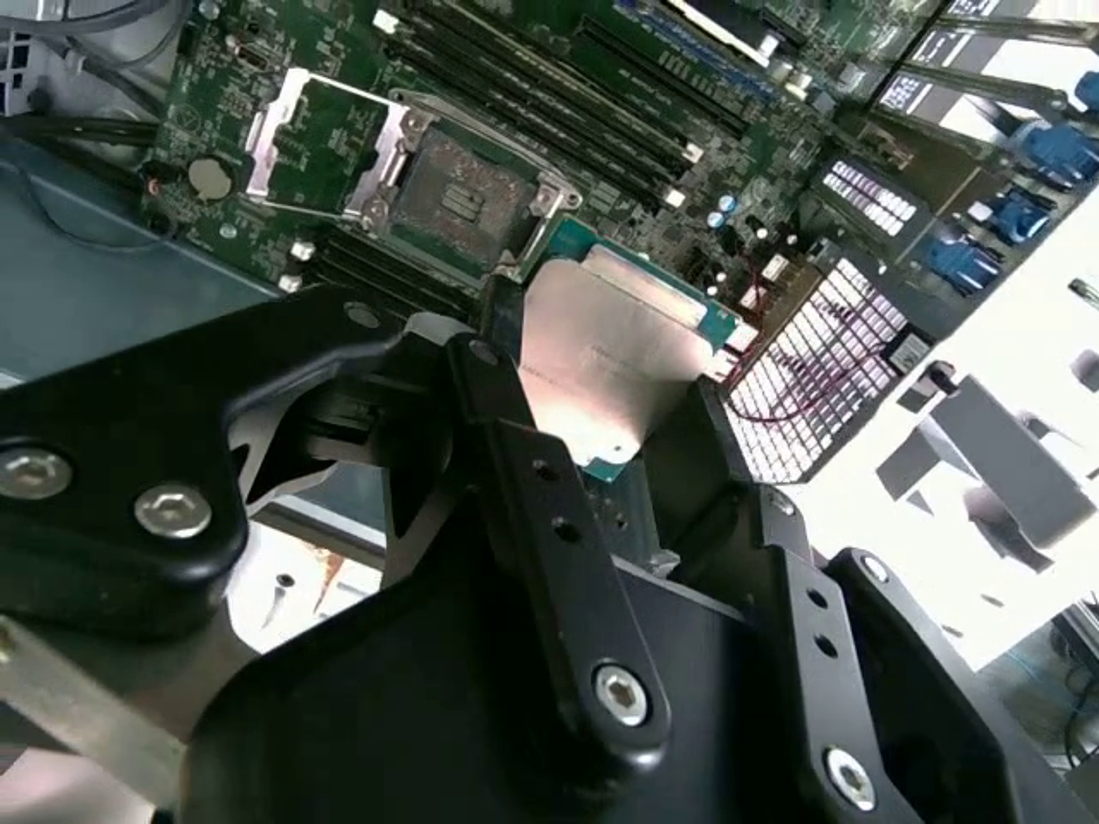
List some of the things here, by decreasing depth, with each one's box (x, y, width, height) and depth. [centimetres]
1. black RAM slot: [309, 230, 165, 91], 36.1 cm
2. green motherboard: [146, 0, 785, 314], 32.6 cm
3. black RAM slot: [422, 5, 270, 174], 31.4 cm
4. black RAM slot: [575, 15, 172, 122], 29.7 cm
5. silver screw: [343, 302, 36, 28], 10.5 cm
6. silver screw: [824, 748, 52, 64], 6.7 cm
7. silver screw: [594, 664, 55, 62], 6.3 cm
8. silver screw: [134, 484, 77, 55], 6.3 cm
9. silver screw: [0, 448, 72, 52], 6.0 cm

